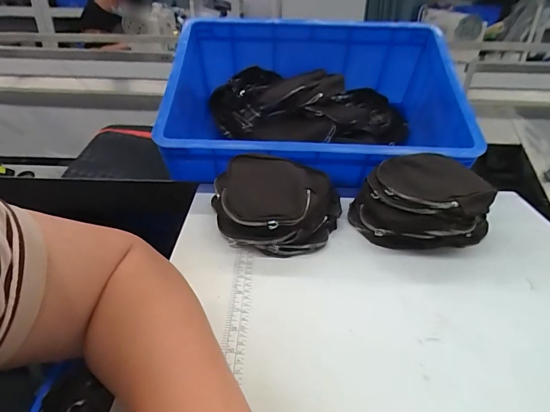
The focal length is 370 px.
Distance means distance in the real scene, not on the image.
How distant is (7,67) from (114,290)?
43.25 inches

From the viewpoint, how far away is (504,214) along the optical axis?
56.8cm

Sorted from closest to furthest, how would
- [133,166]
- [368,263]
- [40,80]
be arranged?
[368,263] < [133,166] < [40,80]

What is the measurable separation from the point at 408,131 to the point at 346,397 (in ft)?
2.129

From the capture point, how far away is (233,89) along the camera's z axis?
79.4cm

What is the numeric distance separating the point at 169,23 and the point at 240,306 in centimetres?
169.5

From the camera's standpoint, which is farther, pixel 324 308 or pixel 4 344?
pixel 324 308

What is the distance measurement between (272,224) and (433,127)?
0.555 meters

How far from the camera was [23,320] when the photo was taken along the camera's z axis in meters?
0.247

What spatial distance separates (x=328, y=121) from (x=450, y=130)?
296mm

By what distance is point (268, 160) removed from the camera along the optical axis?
1.761 feet

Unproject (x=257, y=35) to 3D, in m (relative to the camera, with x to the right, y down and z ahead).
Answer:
(-0.036, -0.347, 0.761)

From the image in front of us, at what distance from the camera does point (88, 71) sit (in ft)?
3.393

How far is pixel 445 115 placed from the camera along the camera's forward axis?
0.814 meters

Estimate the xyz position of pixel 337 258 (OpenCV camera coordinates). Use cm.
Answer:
(7.7, 6.4, 45.3)

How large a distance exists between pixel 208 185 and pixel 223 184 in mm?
123

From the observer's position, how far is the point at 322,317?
393 millimetres

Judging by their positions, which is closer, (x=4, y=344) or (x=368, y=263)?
(x=4, y=344)

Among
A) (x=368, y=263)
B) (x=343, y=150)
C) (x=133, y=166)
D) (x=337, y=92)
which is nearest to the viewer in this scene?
(x=368, y=263)

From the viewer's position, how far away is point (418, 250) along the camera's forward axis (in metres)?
0.472

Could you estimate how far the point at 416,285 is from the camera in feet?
1.361

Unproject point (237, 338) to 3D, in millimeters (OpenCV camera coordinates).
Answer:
(-36, 125, 350)

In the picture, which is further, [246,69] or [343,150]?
[246,69]
